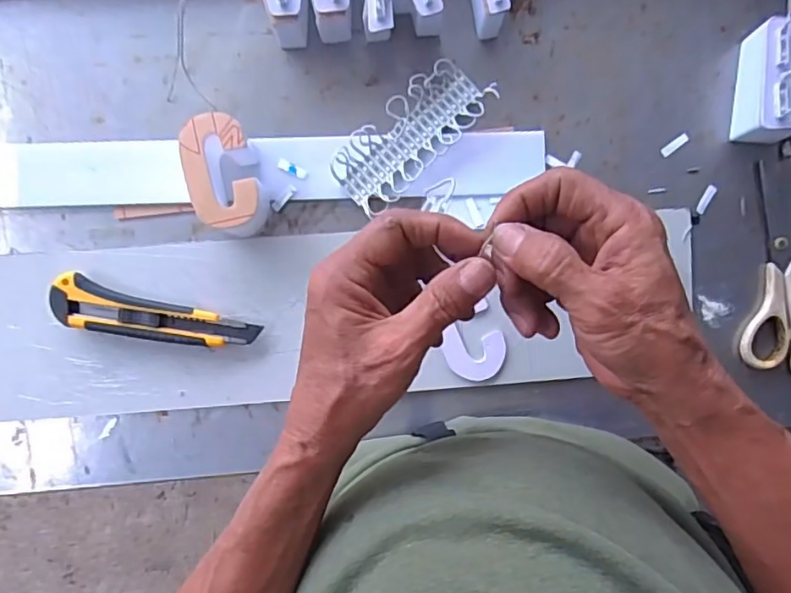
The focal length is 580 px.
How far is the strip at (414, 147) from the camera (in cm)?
47.6
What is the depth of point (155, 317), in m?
0.464
